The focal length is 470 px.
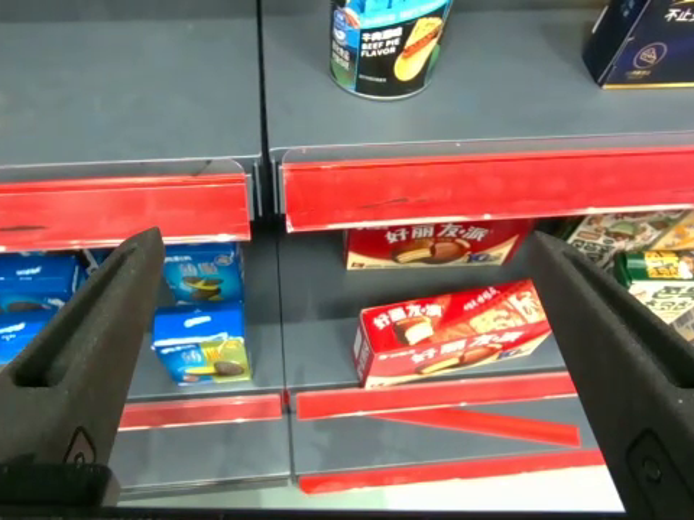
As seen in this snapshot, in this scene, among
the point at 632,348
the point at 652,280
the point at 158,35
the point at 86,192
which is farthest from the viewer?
the point at 652,280

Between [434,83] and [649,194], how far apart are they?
0.495 ft

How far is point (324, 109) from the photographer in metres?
0.296

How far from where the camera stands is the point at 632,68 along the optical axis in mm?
299

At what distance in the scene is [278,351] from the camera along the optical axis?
61.9 centimetres

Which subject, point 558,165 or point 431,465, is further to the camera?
point 431,465

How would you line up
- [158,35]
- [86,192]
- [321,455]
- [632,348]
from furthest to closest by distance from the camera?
[321,455], [158,35], [86,192], [632,348]

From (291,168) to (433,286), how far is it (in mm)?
451

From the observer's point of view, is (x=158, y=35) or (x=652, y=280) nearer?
(x=158, y=35)

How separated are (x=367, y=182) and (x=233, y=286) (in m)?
0.363

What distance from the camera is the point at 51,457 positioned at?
0.066 m

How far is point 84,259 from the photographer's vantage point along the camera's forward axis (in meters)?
0.531

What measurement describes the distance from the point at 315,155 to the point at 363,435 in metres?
0.769

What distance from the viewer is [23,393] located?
0.070 m

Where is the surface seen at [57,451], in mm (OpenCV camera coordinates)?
(-44, 29, 68)

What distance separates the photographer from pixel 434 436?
94.3cm

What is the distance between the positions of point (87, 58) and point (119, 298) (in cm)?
28.2

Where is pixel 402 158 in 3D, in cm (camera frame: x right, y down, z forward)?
(3.3, -6.2, 28.9)

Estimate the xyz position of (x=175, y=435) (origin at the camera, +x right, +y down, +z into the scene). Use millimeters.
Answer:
(-327, 334, 880)

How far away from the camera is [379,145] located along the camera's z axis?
0.929 feet

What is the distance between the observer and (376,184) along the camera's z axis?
0.921ft

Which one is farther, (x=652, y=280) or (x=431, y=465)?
(x=431, y=465)

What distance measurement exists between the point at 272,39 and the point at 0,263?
1.359 feet
